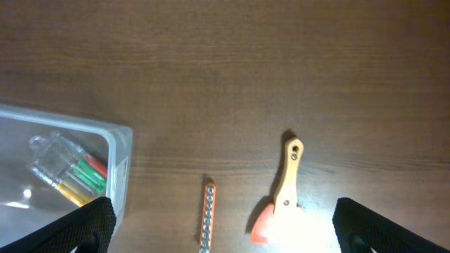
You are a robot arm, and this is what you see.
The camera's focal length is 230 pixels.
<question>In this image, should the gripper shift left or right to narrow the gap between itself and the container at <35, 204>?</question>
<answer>Left.</answer>
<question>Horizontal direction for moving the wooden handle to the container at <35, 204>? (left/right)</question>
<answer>Left.</answer>
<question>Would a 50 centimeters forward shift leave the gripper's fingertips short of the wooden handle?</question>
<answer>No.</answer>
